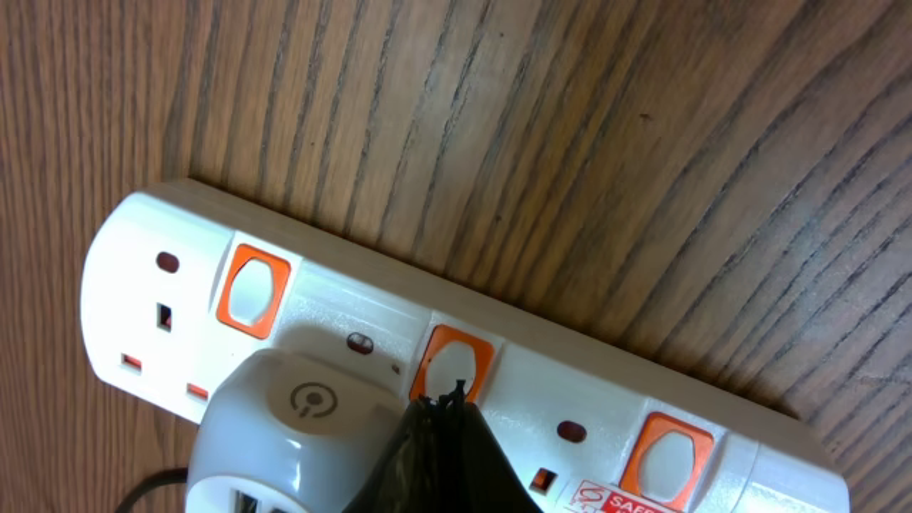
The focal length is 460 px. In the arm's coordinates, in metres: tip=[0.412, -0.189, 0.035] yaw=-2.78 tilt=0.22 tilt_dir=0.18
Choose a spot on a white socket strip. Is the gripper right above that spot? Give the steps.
White socket strip: at (163, 346)
Spot straight below the gripper: (467, 371)
Offset right in the image: about -0.086 m
Offset up in the image: about -0.005 m (as if seen from straight overhead; perspective puts the point's pixel above the landing spot)
Image right, in the arm's axes = (cos(yaw), sin(yaw)) = (cos(-2.78), sin(-2.78)) = (-0.935, -0.354)
Image up, in the arm's axes = (-sin(yaw), cos(yaw)) = (0.354, -0.935)
Move = offset right * image right + offset up * image up = -0.086 * (-0.935, -0.354) + (-0.005) * (0.354, -0.935) = (0.079, 0.035) m
New position = tip + move = (0.412, -0.189) + (0.079, 0.035) = (0.491, -0.154) m
Length of the move = sqrt(0.079^2 + 0.035^2) = 0.086 m
Lined up (within 0.02 m)? 0.086 >= 0.02, so no
